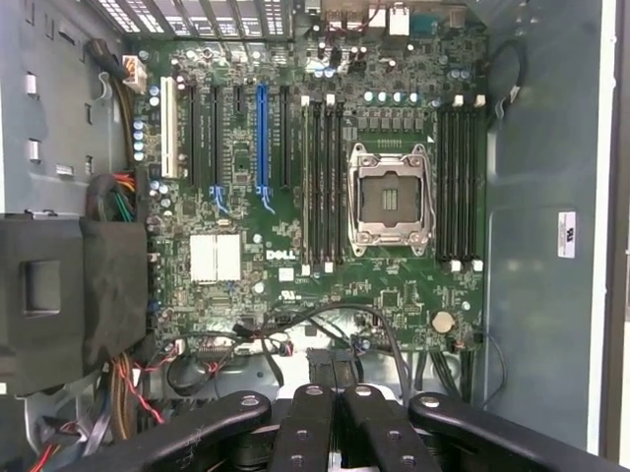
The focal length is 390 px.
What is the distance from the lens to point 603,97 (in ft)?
0.705

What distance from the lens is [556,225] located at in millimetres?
268

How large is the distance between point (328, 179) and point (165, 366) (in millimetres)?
230

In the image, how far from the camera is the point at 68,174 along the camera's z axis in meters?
0.266

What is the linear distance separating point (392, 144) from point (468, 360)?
8.90 inches

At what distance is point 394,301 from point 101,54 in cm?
31.8

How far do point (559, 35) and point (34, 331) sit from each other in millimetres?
378

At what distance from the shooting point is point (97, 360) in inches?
10.21

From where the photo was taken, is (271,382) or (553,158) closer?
(553,158)

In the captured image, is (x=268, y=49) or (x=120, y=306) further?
(x=268, y=49)

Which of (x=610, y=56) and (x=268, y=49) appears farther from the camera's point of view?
(x=268, y=49)

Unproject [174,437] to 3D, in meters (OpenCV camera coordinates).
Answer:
(-0.030, 0.042, 0.083)

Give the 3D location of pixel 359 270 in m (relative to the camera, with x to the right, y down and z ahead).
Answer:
(0.043, 0.029, 0.366)

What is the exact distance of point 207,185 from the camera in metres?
0.357

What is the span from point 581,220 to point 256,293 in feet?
0.856

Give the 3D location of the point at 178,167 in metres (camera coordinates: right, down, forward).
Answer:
(-0.124, -0.067, 0.354)

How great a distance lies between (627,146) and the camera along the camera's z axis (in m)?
0.213

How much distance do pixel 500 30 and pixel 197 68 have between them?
26.7cm

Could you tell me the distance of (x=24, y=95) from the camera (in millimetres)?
224

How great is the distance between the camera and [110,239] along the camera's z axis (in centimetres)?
27.1

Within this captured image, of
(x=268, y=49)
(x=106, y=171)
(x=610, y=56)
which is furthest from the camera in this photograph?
(x=268, y=49)

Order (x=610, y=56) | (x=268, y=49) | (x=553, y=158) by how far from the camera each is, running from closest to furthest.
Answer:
1. (x=610, y=56)
2. (x=553, y=158)
3. (x=268, y=49)

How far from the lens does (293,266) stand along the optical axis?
36.4 cm
